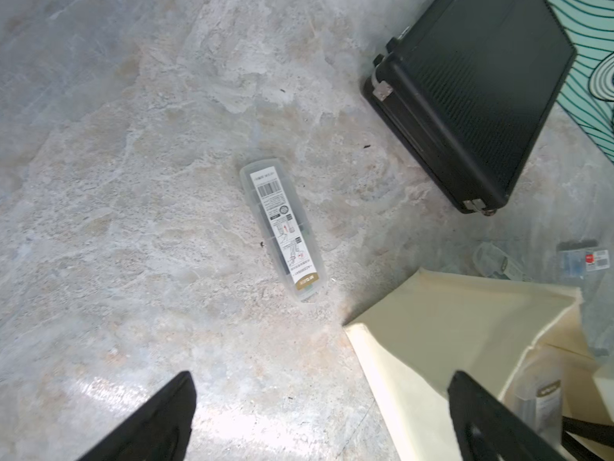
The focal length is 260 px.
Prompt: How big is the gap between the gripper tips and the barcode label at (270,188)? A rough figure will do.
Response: 0.18 m

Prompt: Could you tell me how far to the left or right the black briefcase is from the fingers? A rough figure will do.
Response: right: 0.16 m

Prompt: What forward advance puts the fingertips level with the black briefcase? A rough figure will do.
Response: 0.27 m

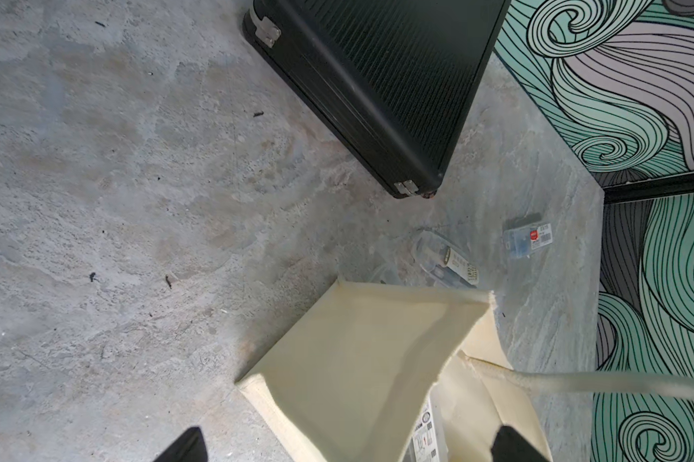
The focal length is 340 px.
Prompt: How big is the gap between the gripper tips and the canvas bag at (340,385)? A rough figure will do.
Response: 0.11 m

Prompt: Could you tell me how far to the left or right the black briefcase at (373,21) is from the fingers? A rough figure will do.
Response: right: 0.02 m

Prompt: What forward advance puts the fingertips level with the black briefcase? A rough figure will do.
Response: 0.27 m

